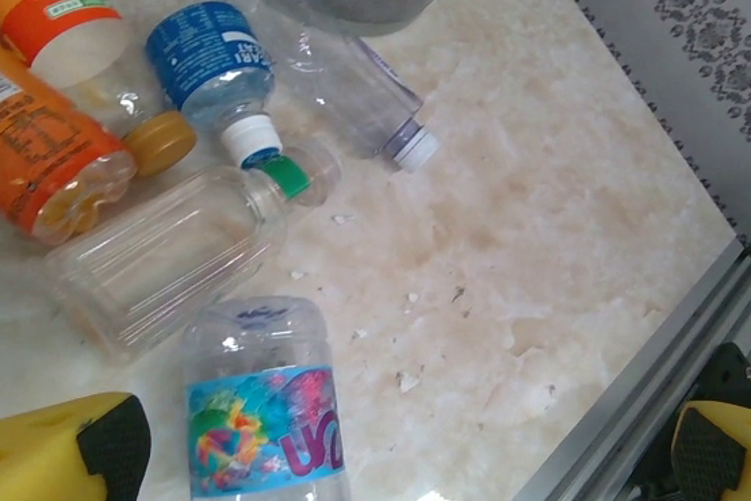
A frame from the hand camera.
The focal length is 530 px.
<question>If the arm jogs its gripper a bit to the left in the camera image, does that move it away from or toward the bright-labelled bottle at pixel (269,488)?</question>
<answer>toward</answer>
<question>Splitting the image with a vertical line between the orange juice bottle at pixel (53,164) and the bright-labelled bottle at pixel (269,488), is the bright-labelled bottle at pixel (269,488) in the right or left part?</question>
<answer>right</answer>
<question>Measuring distance in pixels from the image's bottom edge, which of the orange juice bottle at pixel (53,164) or the bright-labelled bottle at pixel (269,488) is farther?</question>
<answer>the orange juice bottle</answer>
